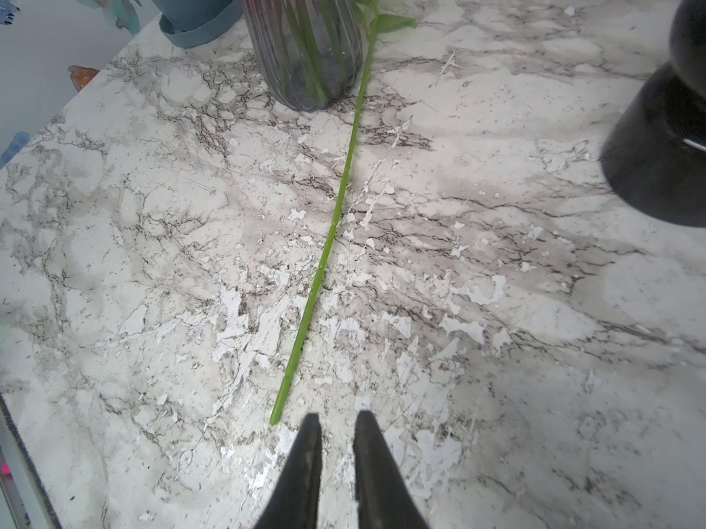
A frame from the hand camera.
Of the surface at (18, 209) and the loose stem at (334, 224), the more remote from the camera is the surface at (18, 209).
Of the marble-look tabletop at (109, 284) and the black vase at (678, 150), the more remote from the camera is the marble-look tabletop.
Of the surface at (668, 490) and the surface at (400, 89), the more remote from the camera is the surface at (400, 89).
Of the surface at (16, 17) and the surface at (238, 367), the more remote from the camera is the surface at (16, 17).
Of the surface at (597, 499) and the surface at (28, 206), the more remote from the camera is the surface at (28, 206).
The direct distance between the loose stem at (334, 224) and the marble-look tabletop at (109, 284) works out to 23.0 centimetres.
Going straight from the surface at (400, 89) to the black vase at (678, 150) covers 20.3 centimetres.
